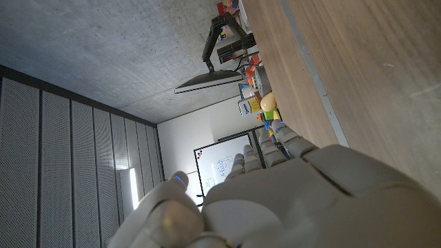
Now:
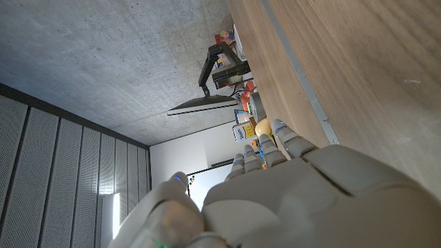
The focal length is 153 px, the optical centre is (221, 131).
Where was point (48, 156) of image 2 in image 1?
[66, 136]
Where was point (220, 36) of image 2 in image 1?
[222, 4]
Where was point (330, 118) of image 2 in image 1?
[328, 93]
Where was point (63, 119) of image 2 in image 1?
[73, 101]
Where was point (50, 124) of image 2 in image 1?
[63, 107]
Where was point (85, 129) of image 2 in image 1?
[95, 110]
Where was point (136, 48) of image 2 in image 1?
[136, 24]
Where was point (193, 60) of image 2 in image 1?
[195, 33]
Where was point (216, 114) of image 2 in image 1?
[221, 89]
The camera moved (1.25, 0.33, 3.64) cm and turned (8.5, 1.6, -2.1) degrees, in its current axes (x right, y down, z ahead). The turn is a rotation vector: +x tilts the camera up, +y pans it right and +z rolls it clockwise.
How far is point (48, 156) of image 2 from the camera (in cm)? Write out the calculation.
Match in image 1: (66, 136)
Lens distortion: small
Without the rotation = (66, 136) rotated by (-8.5, -1.6, 2.1) degrees = (54, 153)
Shift in x = 54 - 48 = 6 px, too small to triangulate
Depth by eye: about 121.0 cm
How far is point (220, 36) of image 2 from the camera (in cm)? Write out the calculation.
Match in image 1: (222, 4)
Lens distortion: small, but non-square pixels can throw off triangulation
Depth by eye: about 103.9 cm
